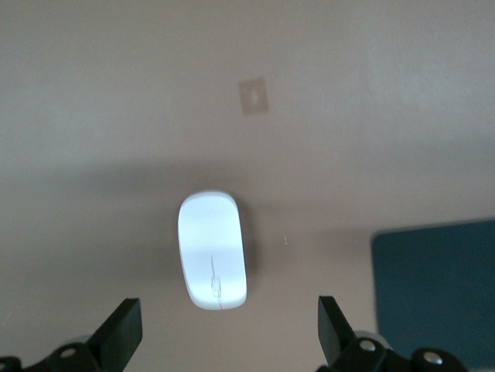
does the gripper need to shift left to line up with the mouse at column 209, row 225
yes
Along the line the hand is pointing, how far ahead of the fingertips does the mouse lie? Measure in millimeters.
112
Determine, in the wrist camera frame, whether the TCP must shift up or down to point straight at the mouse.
up
